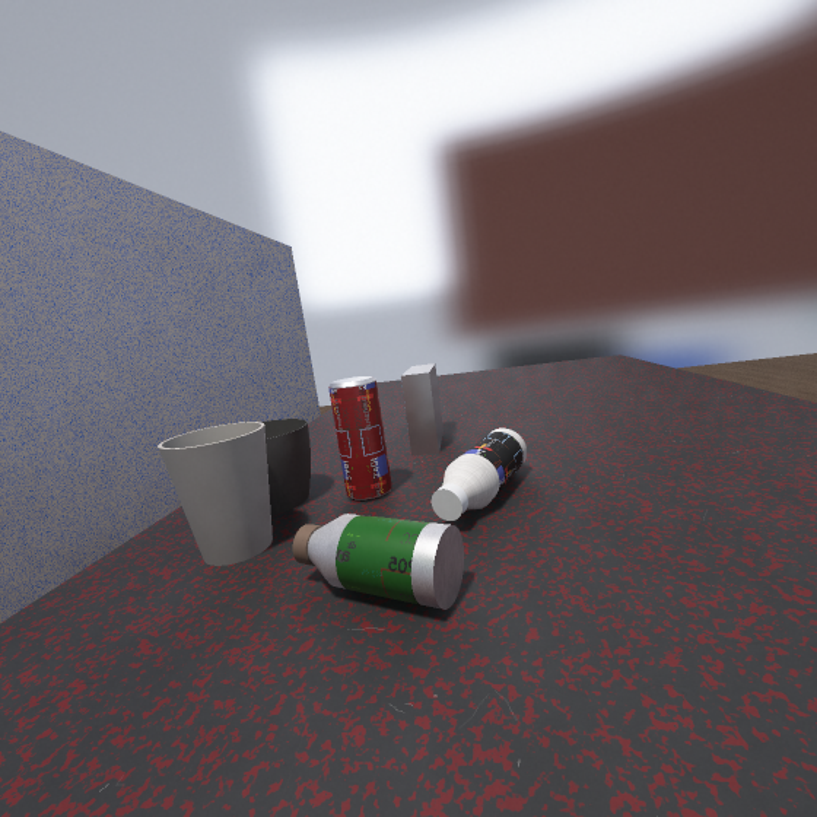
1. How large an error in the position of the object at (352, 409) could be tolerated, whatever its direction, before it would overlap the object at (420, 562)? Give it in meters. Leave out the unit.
0.12
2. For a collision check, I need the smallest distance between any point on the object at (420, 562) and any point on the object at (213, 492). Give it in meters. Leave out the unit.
0.07
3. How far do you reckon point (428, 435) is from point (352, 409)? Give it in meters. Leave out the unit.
0.19
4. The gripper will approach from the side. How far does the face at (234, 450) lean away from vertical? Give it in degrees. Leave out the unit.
7
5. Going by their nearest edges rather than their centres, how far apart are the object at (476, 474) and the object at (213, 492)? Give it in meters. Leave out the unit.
0.15
